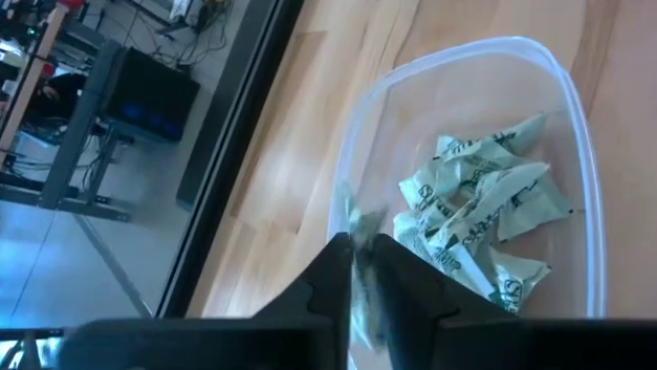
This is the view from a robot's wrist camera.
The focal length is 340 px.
<question>How distant is the surface at <326, 66> from the surface at <466, 86>, in feet? Digits only.</question>
<answer>0.4</answer>
<question>How distant is the tub at <579, 154> from the surface at <182, 49>, in feet? Digits only.</question>
<answer>10.5</answer>
<question>How distant is the surface at <78, 307> from the surface at <1, 185>, in feet? Digits only.</question>
<answer>3.7</answer>
<question>How distant is the surface at <17, 35> from the surface at <353, 289>, in feet? Digits only.</question>
<answer>10.3</answer>
<question>which is nearer, the surface at <353, 289> or the tub at <579, 154></question>
<answer>surface at <353, 289></answer>
<question>Tell me by how much the surface at <1, 185> is farther from the camera than the surface at <466, 86>. (Unit: feet) Digits only.</question>
<answer>6.8</answer>
<question>At what distance from the camera does the surface at <78, 307> appear, in feet? Digits only.</question>
<answer>9.0</answer>
